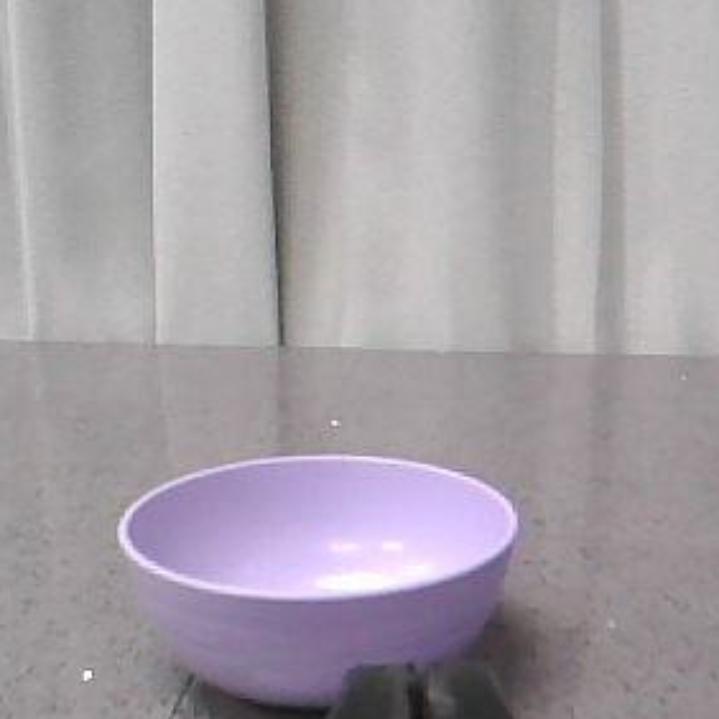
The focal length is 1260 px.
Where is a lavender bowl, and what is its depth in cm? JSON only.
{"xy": [289, 572], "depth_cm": 47.4}
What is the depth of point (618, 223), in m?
0.93
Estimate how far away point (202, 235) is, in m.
0.93
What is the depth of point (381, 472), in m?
0.48
